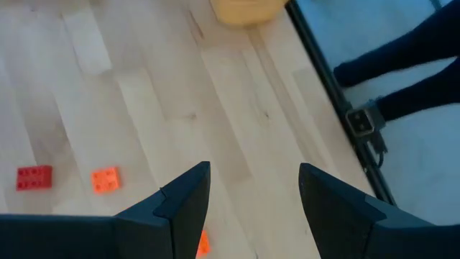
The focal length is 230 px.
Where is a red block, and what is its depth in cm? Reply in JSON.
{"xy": [34, 175], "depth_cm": 31.0}
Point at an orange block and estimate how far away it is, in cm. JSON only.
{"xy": [104, 176], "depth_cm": 32.4}
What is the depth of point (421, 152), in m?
1.481
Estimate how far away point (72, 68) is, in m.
0.362
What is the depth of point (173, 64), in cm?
39.1
